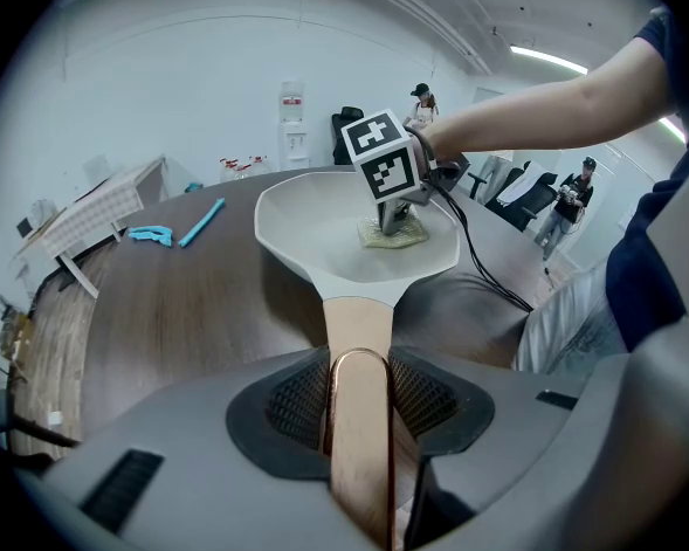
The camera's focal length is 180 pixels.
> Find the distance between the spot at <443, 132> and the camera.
0.172 m
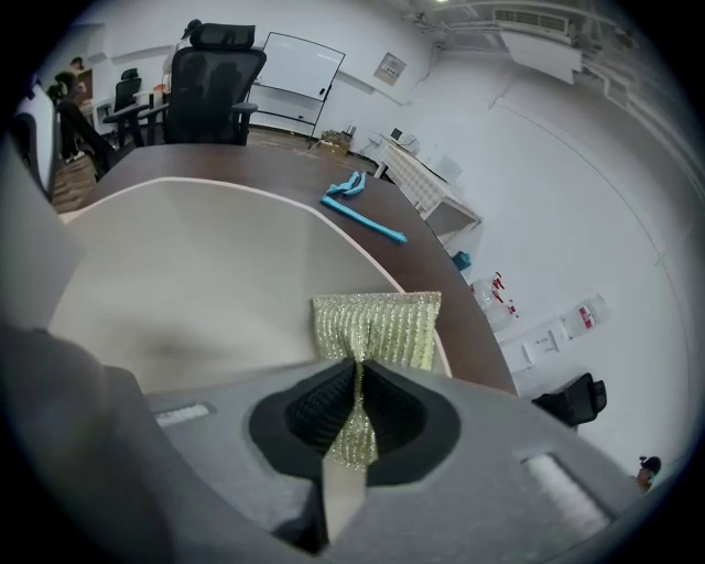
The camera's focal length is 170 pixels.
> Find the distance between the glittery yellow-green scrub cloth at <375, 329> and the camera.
0.117 m
